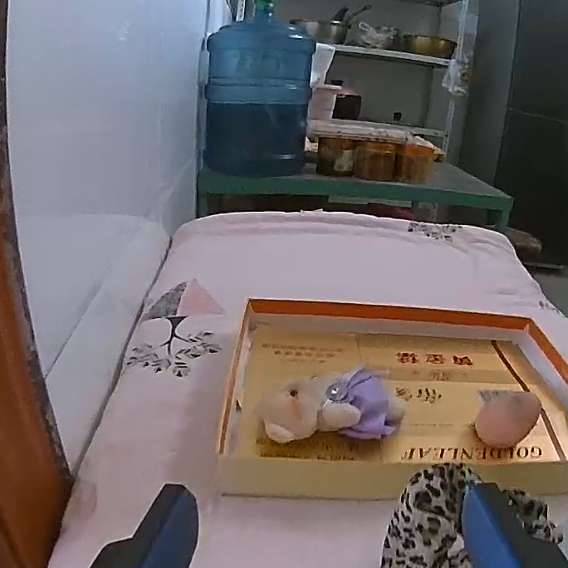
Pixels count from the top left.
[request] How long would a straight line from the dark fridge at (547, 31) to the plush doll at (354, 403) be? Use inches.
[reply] ~88.2 in.
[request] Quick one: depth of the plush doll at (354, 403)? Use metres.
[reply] ~0.363 m.
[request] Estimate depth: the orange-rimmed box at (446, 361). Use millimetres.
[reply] ~488 mm.
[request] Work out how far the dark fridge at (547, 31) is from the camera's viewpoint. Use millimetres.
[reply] ~1765 mm.
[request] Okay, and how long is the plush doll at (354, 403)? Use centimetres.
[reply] ~10.5 cm.
